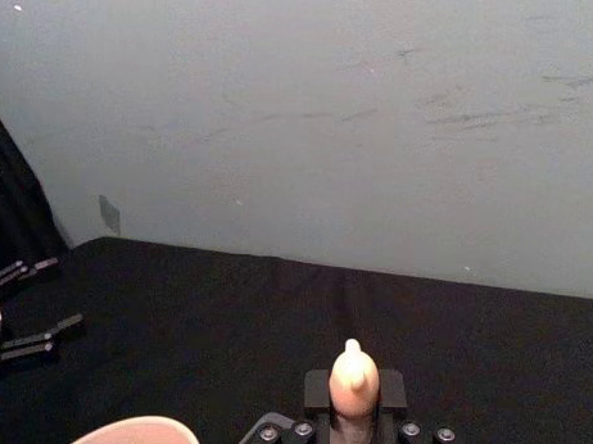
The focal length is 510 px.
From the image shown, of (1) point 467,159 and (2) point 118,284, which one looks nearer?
(1) point 467,159

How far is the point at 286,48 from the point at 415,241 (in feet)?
0.722

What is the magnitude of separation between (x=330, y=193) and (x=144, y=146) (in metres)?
0.302

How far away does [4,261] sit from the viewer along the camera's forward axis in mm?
990

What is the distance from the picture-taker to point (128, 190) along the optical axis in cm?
78.5

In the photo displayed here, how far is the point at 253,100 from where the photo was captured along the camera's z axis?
1.732 feet

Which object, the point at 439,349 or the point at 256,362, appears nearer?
the point at 439,349

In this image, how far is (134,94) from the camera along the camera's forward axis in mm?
649

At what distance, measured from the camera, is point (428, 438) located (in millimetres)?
129

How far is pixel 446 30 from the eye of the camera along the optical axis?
14.50 inches

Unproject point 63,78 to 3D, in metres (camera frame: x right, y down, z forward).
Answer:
(-0.327, -0.202, 0.733)

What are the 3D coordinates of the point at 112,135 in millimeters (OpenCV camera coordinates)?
(-259, -122, 731)

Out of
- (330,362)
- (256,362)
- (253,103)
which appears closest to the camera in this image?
(330,362)

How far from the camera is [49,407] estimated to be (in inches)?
19.82

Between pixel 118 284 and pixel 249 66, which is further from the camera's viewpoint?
pixel 118 284

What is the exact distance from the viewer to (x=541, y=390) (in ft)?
1.097

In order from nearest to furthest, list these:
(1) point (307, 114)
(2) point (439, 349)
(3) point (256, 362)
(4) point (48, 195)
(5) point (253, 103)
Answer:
(2) point (439, 349) → (3) point (256, 362) → (1) point (307, 114) → (5) point (253, 103) → (4) point (48, 195)

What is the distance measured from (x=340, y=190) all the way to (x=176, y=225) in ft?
1.073

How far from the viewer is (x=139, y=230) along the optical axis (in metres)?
0.832

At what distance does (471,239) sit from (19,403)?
0.475m

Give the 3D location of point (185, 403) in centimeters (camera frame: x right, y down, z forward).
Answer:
(-9.6, 15.7, 44.2)

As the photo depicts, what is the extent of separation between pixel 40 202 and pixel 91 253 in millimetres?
221

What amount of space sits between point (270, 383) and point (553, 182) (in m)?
0.281
